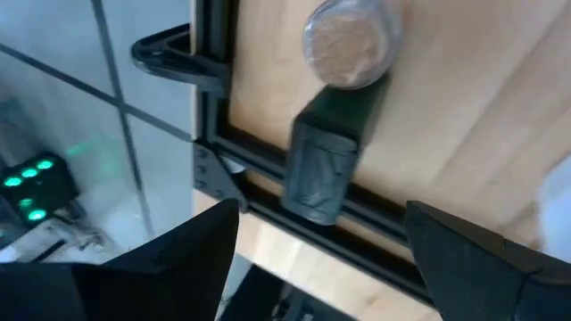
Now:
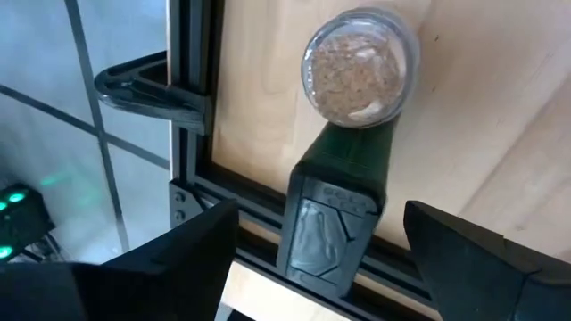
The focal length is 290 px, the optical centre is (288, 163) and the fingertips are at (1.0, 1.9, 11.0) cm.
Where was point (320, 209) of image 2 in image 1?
[314, 150]
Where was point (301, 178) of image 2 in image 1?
[300, 125]
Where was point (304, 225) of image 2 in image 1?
[303, 163]
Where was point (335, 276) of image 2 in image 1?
[326, 206]
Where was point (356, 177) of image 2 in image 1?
[342, 125]
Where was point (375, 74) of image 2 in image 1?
[360, 44]
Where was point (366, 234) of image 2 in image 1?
[347, 170]
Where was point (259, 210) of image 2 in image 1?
[269, 166]
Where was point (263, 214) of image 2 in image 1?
[273, 169]
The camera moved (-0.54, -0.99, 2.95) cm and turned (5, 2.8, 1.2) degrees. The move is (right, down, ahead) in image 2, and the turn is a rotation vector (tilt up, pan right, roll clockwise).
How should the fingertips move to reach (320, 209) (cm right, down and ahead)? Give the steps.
In image 1: (314, 150)
Lens distortion: small
With the camera's turn undone = (314, 150) rotated by (-5, -2.8, -1.2) degrees = (300, 175)
Disparity in y = 175 − 209 = -34 px
Pixels from centre = 175 − 163 = 12 px
Depth = (focal length × move down − pixels from centre × move ahead) / disparity = (290 × (-0.99) − 12 × 2.95) / (-34) = (-287.1 − 35.4) / (-34) = -322.5 / (-34) = 9.5 cm
Right of the camera = (x − centre x) × depth / focal length = (320 − 288) × 9.5 / 290 = 1.0 cm
Down from the camera = (y − centre y) × depth / focal length = (209 − 163) × 9.5 / 290 = 1.5 cm
Offset = (right, down, depth) − fingertips = (1.0, 1.5, 9.5) − (1.0, 1.9, 11.0) = (0.0, -0.4, -1.5) cm
Between the fingers? yes
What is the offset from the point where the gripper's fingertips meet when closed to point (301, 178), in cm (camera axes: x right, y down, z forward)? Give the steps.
In image 1: (300, 125)
Lens distortion: small
With the camera's turn undone = (300, 125) rotated by (-5, -2.8, -1.2) degrees = (285, 150)
Disparity in y = 150 − 178 = -28 px
Pixels from centre = 150 − 163 = -13 px
Depth = (focal length × move down − pixels from centre × move ahead) / disparity = (290 × (-0.99) − (-13) × 2.95) / (-28) = (-287.1 − (-38.35)) / (-28) = -248.75 / (-28) = 8.9 cm
Right of the camera = (x − centre x) × depth / focal length = (301 − 288) × 8.9 / 290 = 0.4 cm
Down from the camera = (y − centre y) × depth / focal length = (178 − 163) × 8.9 / 290 = 0.5 cm
Offset = (right, down, depth) − fingertips = (0.4, 0.5, 8.9) − (1.0, 1.9, 11.0) = (-0.6, -1.4, -2.1) cm
Between the fingers? no
